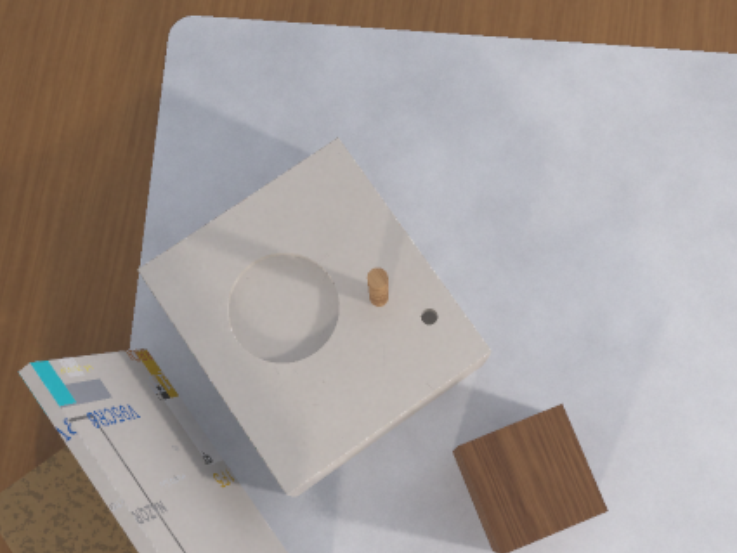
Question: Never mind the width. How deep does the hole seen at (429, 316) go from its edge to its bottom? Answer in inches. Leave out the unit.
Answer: 0.4

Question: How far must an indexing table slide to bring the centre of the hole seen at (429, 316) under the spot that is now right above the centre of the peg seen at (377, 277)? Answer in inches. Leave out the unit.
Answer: 1.0

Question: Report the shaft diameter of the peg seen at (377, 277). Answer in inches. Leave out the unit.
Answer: 0.4

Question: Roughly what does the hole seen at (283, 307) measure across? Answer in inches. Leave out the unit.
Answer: 2.1

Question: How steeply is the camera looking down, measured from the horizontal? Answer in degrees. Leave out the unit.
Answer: 79

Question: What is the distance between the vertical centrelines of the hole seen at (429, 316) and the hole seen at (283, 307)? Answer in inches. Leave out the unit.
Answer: 2.8

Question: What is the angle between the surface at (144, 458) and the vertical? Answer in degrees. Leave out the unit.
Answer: 18

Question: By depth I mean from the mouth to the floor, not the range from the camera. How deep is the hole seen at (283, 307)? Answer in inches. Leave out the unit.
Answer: 0.2

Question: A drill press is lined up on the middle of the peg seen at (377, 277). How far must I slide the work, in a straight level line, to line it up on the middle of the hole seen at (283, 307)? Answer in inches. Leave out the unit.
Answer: 1.8

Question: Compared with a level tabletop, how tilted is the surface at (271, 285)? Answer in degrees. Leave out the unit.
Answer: 0

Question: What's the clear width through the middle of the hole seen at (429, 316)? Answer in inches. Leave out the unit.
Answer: 0.3

